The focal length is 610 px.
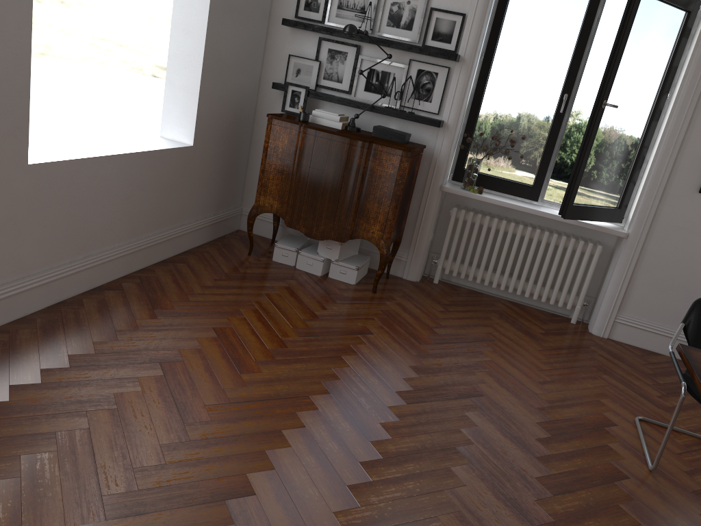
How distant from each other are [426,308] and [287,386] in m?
1.89

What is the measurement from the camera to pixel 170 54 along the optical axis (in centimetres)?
456

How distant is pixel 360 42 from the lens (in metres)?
5.12

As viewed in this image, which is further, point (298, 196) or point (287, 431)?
point (298, 196)

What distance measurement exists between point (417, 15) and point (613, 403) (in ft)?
10.8

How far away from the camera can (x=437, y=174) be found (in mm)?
5192

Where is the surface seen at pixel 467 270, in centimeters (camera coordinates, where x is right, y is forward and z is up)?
(107, 554, 6)

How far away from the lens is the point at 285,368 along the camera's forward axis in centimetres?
353

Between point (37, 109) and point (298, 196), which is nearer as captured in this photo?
point (298, 196)

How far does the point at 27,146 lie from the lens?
10.4 feet

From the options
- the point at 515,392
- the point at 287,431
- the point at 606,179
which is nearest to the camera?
the point at 287,431

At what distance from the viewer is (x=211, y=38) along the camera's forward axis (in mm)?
4528

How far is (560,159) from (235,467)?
22.1 feet

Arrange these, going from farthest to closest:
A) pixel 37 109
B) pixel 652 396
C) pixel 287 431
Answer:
pixel 37 109, pixel 652 396, pixel 287 431

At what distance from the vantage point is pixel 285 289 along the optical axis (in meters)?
4.69

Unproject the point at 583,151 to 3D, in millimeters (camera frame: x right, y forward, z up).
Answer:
(1753, 4563, 936)

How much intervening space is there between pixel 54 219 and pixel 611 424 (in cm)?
353

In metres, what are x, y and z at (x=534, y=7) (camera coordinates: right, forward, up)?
(1.50, 4.92, 2.18)

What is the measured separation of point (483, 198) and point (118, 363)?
10.6 feet

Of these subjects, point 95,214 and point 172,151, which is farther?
point 172,151

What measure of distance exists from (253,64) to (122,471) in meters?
3.85

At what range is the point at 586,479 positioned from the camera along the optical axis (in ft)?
10.1

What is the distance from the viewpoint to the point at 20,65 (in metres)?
2.98
